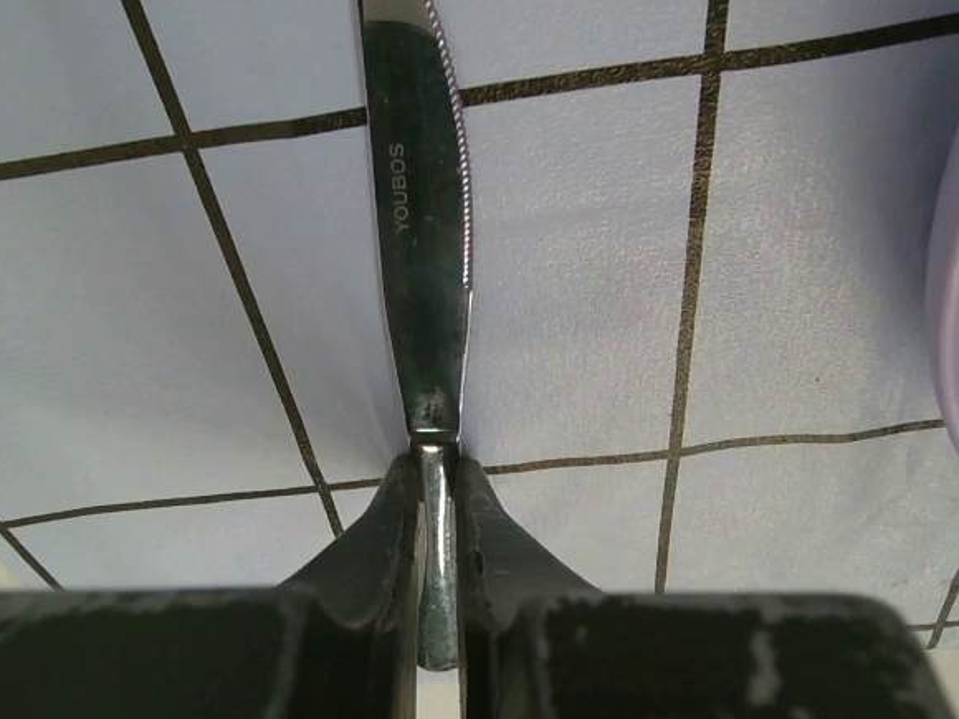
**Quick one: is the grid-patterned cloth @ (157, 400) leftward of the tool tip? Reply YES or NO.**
YES

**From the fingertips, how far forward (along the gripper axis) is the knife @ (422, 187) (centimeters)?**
Roughly 1.2 cm.

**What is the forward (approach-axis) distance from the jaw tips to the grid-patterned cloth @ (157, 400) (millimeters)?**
That'd be 6 mm.

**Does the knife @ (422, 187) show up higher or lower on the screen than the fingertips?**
In the photo, the knife @ (422, 187) appears higher than the fingertips.

